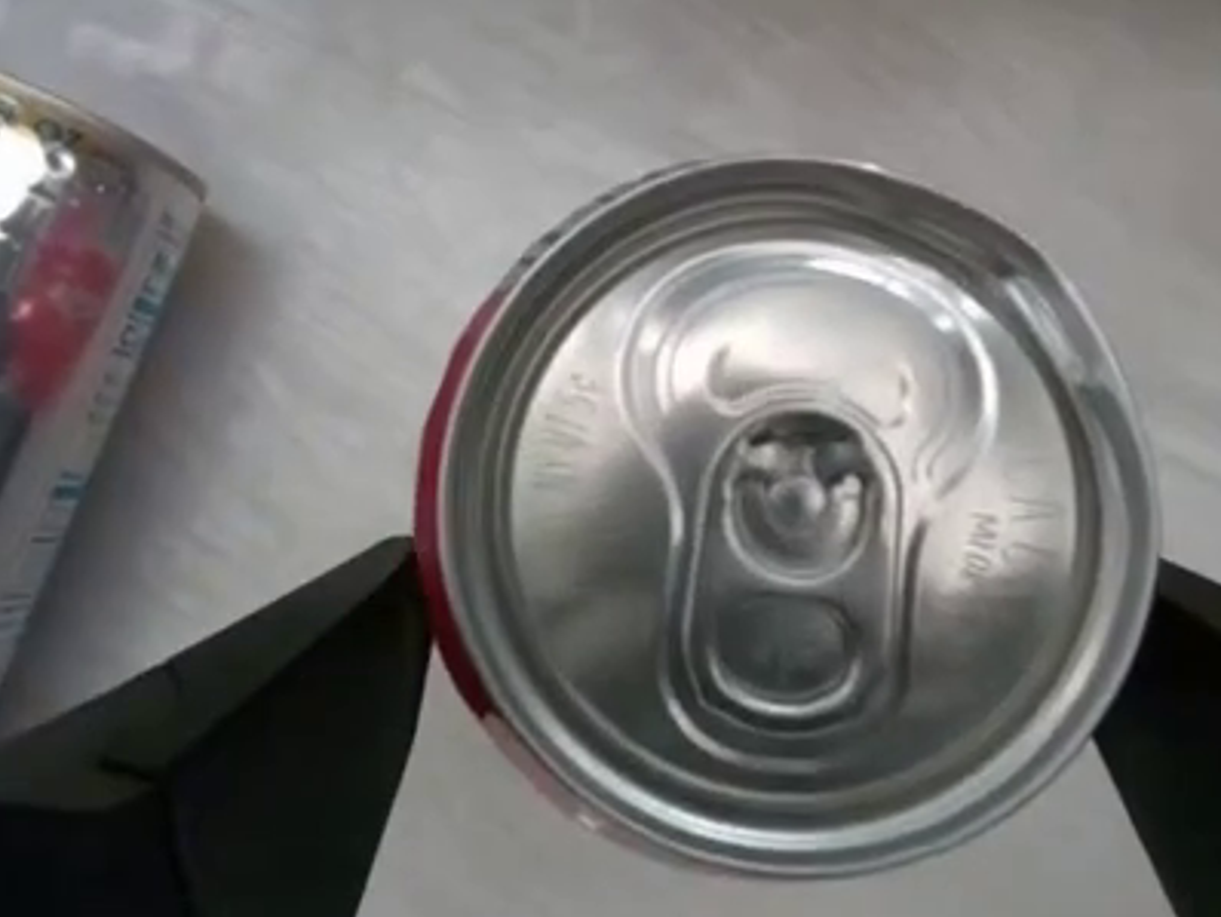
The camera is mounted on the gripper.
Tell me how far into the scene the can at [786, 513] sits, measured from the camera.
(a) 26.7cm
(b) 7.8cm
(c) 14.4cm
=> (b)
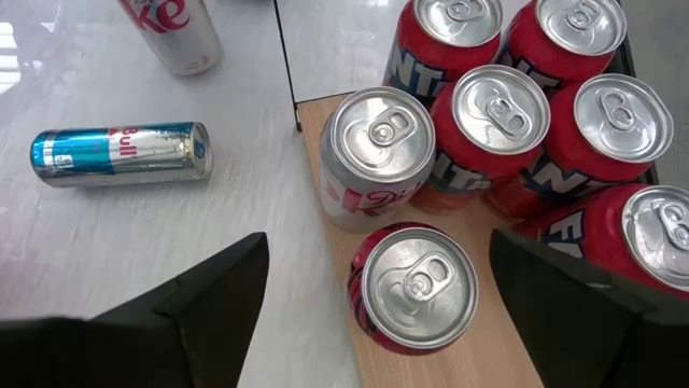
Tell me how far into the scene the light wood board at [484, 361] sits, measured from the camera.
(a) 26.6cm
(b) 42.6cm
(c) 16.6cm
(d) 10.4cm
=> (a)
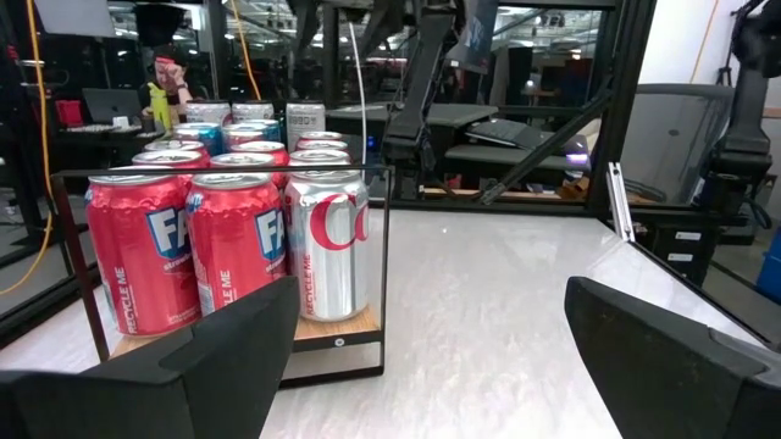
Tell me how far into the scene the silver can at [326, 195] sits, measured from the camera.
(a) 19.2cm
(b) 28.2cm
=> (b)
